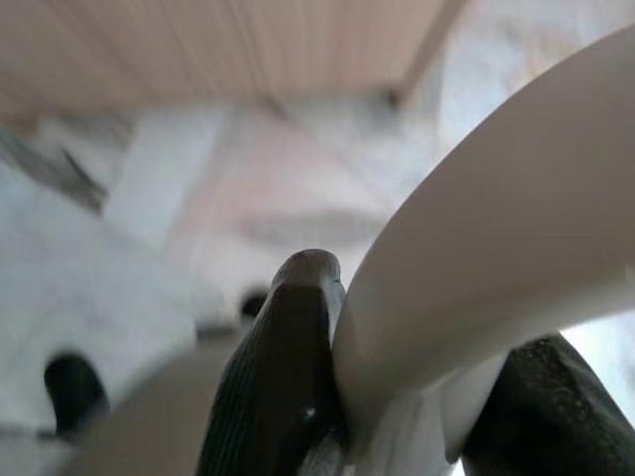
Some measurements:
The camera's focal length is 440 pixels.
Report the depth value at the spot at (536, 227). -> The spot at (536, 227) sits about 6.2 centimeters away.
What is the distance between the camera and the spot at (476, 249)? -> I'd estimate 6.5 centimeters.
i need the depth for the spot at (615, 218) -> Estimated at 5.8 centimeters.
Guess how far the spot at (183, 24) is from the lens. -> Around 38.6 centimeters.
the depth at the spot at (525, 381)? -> About 6.4 centimeters from the camera.
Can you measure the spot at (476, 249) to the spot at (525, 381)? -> It comes to 2.0 centimeters.
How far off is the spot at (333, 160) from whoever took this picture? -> Looks like 67.3 centimeters.
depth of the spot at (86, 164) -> Approximately 65.9 centimeters.
